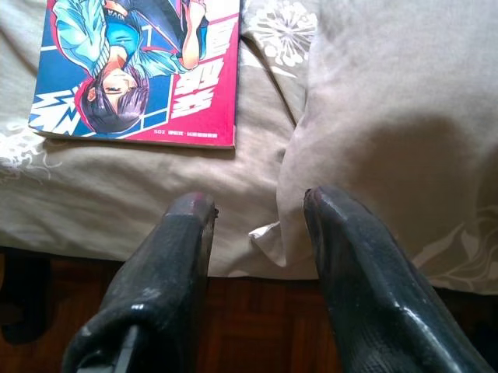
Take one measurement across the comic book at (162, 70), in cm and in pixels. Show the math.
Real size ~ 14.7 cm
Edge pixels: (39, 65), (237, 74)
Size in the image = sqrt((237 - 39)**2 + (74 - 65)**2) = 198 px
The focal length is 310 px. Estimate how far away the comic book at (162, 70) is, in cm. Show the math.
Depth = focal length * real size / size in the image = 310 * 14.7 / 198 = 23.0 cm
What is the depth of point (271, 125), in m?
0.243
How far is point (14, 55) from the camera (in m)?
0.246
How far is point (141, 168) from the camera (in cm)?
23.8
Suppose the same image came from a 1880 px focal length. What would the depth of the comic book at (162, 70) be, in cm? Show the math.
Depth = focal length * real size / size in the image = 1880 * 14.7 / 198 = 139.6 cm
